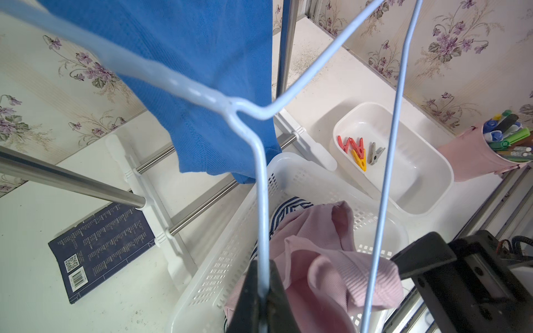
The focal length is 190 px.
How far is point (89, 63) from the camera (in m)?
0.40
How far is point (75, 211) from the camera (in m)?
0.43
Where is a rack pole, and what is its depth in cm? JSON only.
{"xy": [84, 185], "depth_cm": 24.9}
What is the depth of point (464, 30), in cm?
42.3
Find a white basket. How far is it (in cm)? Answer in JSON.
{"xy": [298, 178], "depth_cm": 38.5}
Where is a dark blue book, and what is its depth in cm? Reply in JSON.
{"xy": [112, 237], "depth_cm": 40.0}
